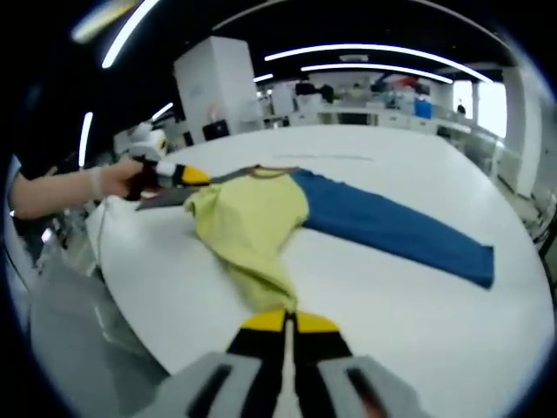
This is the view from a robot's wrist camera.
Input: What is the distance between the camera and the surface at (337, 117), in centimeters?
Output: ~280 cm
Input: What is the distance between the camera and the surface at (188, 84), in centimeters?
Output: ~208 cm
Input: What is the distance between the camera and the surface at (338, 121), in centimeters?
Output: ~285 cm
Input: What is the distance between the camera and the surface at (198, 136), in centimeters?
Output: ~268 cm
Input: What is the distance between the camera and the surface at (329, 313), in centimeters?
Output: ~16 cm
Input: What is the distance between the camera and the surface at (133, 224), in centimeters?
Output: ~39 cm
